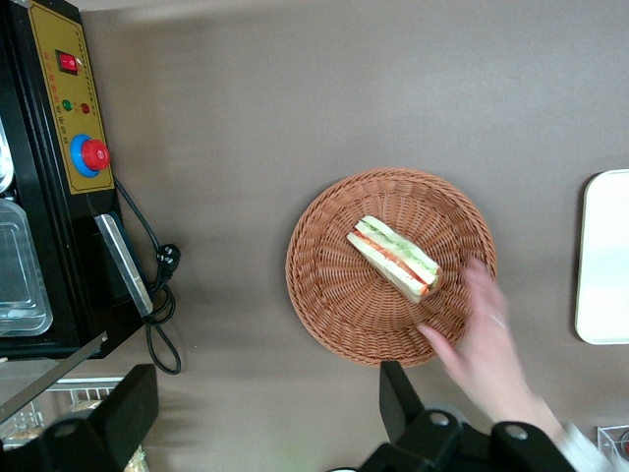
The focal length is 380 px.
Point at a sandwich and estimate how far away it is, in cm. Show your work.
Location: (396, 258)
Endpoints: (357, 222), (433, 291)
Size in the image = √((433 - 357)² + (291 - 222)²) = 103 px
True size ≈ 14.4 cm
Depth = focal length · true size / size in the image = 380 · 14.4 / 103 = 53.1 cm
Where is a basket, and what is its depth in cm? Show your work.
Location: (346, 304)
Endpoints: (337, 354), (437, 177)
Size in the image = √((437 - 337)² + (354 - 177)²) = 203 px
True size ≈ 29.2 cm
Depth = focal length · true size / size in the image = 380 · 29.2 / 203 = 54.7 cm
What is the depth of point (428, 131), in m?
0.55
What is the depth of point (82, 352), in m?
0.48
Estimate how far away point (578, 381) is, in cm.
60.8
